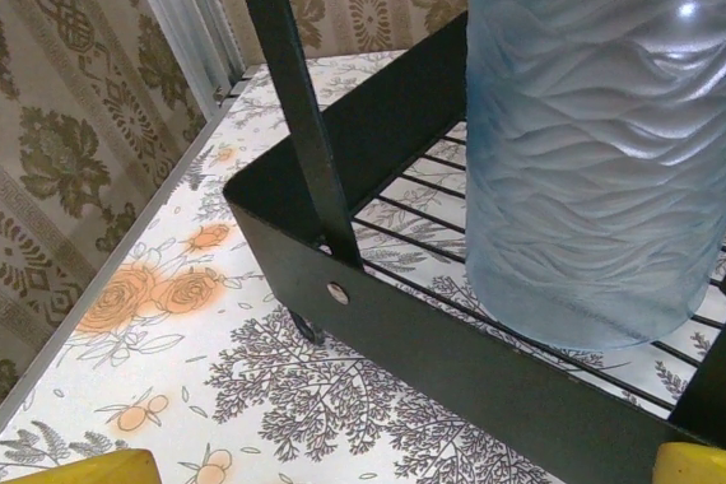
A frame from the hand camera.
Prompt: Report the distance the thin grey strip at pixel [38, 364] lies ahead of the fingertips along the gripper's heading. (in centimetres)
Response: I'd say 12.0 centimetres.

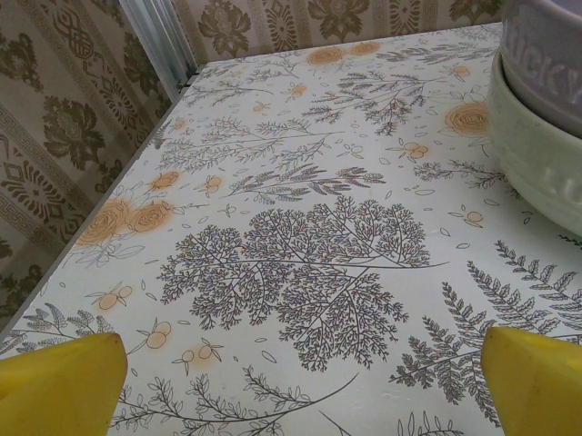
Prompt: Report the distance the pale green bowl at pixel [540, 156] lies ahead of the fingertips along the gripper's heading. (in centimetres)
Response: I'd say 6.4 centimetres.

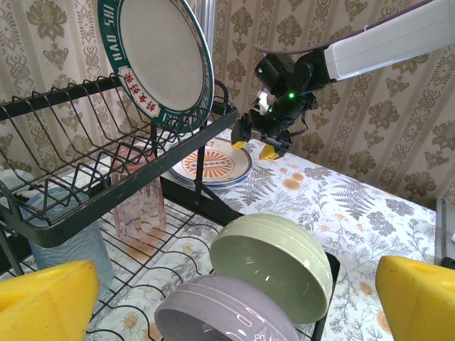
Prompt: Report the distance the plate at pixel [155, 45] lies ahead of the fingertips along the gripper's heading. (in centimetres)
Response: I'd say 31.2 centimetres.

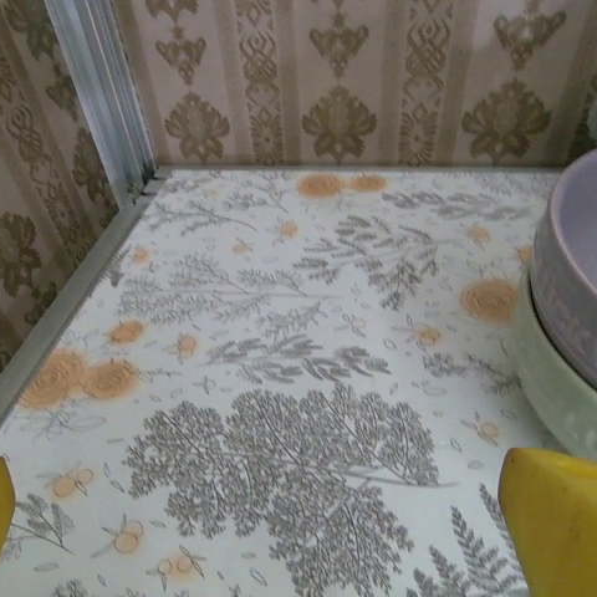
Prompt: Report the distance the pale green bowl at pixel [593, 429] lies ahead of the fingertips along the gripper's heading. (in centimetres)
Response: I'd say 6.7 centimetres.

